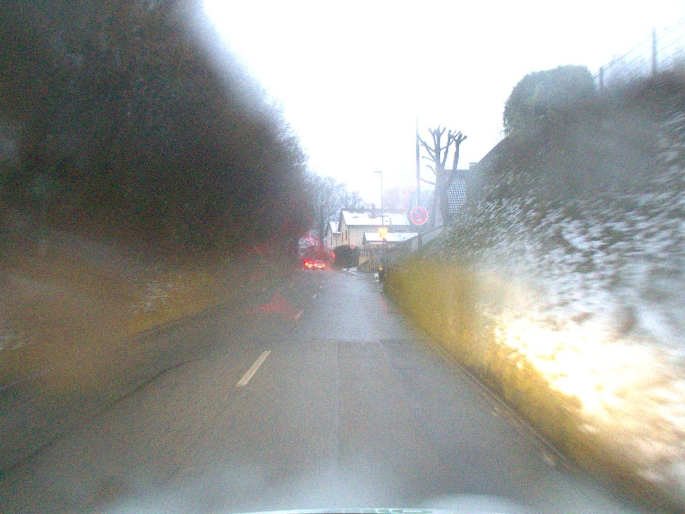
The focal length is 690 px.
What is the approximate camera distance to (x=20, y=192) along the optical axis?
517 inches

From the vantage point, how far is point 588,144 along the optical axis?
1115cm

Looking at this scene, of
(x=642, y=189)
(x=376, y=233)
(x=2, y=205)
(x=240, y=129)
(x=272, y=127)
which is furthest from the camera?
(x=376, y=233)

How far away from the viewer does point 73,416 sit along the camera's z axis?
23.4 feet

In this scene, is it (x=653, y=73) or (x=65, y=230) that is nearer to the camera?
(x=653, y=73)

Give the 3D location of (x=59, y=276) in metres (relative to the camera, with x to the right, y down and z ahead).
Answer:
(-5.32, 0.35, 13.01)

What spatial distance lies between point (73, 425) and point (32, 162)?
9.94 m

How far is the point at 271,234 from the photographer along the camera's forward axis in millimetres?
53570

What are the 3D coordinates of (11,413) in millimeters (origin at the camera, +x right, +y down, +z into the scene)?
(-3477, 1571, 7269)

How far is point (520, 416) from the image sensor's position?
6.86 metres

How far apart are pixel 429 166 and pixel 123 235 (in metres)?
13.9

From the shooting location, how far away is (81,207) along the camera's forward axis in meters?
17.0

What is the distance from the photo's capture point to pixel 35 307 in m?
10.8

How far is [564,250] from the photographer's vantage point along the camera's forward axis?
8.94 m

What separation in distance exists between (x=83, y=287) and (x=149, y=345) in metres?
1.88

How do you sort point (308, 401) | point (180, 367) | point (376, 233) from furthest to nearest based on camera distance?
point (376, 233) > point (180, 367) > point (308, 401)

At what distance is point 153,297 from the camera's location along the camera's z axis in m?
16.8

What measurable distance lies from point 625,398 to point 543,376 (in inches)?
54.2

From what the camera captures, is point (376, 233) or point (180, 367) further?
point (376, 233)

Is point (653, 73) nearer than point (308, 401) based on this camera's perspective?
No

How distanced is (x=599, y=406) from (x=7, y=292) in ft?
29.0

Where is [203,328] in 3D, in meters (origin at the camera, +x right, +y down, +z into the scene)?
(-3.26, 1.59, 16.17)

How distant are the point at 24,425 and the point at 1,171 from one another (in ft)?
30.9
